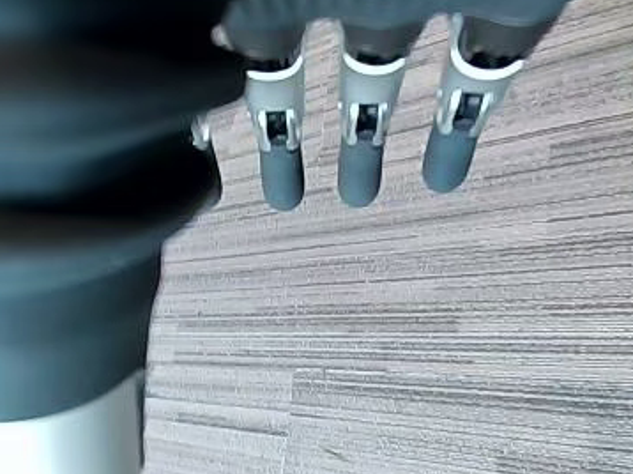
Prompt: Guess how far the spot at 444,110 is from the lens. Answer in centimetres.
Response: 15.6 cm.

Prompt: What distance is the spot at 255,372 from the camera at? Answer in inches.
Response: 33.7 in.

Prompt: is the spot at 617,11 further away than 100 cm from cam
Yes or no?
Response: No.

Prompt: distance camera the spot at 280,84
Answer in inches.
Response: 5.1 in.

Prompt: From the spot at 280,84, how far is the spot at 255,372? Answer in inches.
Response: 30.4 in.

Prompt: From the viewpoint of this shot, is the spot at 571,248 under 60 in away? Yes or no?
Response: Yes.

